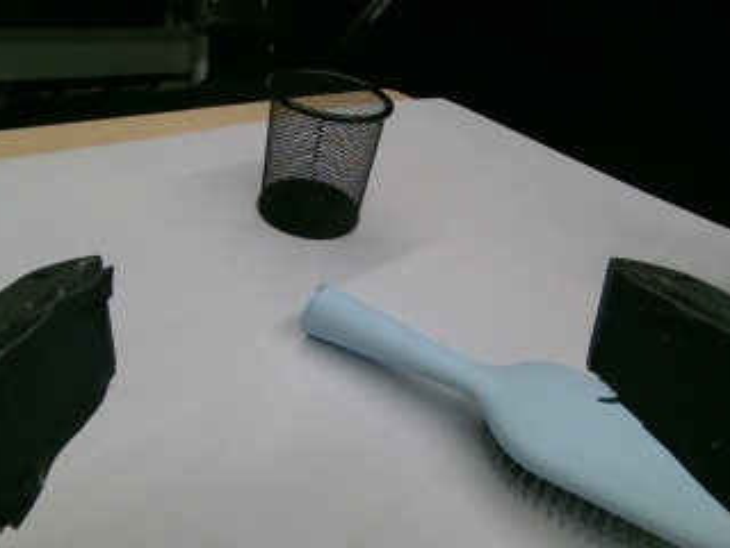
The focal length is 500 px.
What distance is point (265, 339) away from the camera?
0.926 ft

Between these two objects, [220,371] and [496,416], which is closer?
[496,416]

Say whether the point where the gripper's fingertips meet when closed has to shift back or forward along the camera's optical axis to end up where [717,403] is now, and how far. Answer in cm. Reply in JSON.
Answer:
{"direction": "back", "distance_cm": 3.8}

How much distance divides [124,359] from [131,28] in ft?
5.948

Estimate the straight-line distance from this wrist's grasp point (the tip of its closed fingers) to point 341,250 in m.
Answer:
0.260

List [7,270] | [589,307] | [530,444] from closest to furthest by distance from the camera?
[530,444] < [7,270] < [589,307]

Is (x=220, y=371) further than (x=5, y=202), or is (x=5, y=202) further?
(x=5, y=202)

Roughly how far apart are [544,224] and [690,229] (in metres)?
0.191

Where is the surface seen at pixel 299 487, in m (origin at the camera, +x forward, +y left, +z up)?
(0.217, 0.029, -0.095)

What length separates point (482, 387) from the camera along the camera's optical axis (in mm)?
247

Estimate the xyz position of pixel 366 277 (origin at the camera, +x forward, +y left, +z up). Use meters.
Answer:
(0.352, 0.000, -0.002)

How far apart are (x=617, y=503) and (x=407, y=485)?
3.50 inches

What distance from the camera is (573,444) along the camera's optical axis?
227mm

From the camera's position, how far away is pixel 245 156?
1.495 ft

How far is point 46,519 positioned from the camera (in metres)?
0.179

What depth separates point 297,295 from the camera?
31.9 cm

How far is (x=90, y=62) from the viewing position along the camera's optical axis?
4.990ft

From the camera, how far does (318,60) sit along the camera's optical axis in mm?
1420

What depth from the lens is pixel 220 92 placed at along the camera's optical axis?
3.907ft

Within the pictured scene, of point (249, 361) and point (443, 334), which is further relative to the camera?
point (443, 334)

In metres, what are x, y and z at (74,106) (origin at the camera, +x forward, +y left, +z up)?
(1.876, 1.165, 0.673)

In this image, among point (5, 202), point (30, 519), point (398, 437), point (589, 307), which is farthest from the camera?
point (589, 307)

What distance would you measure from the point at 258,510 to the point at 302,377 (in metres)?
0.076

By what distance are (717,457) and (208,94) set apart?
1264mm

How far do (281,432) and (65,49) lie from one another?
1.688 meters

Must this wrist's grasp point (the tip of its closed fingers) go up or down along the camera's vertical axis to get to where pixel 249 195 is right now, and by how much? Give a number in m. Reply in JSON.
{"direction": "up", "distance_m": 0.067}

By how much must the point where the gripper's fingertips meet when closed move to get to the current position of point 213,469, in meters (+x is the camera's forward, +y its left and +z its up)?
(0.101, 0.067, -0.084)
